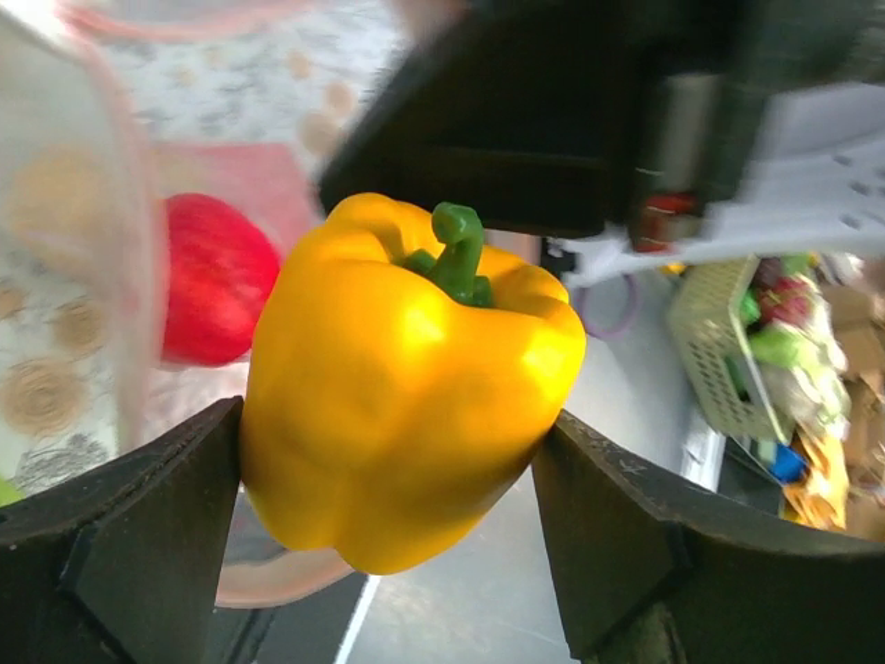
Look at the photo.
Ignoring the half of the frame that the red toy apple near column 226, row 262 is in, which half remains to look at, left or right?
Right.

Which horizontal direction in the camera image points from the red toy apple toward the yellow pepper near column 422, row 339: left or right?
Right.

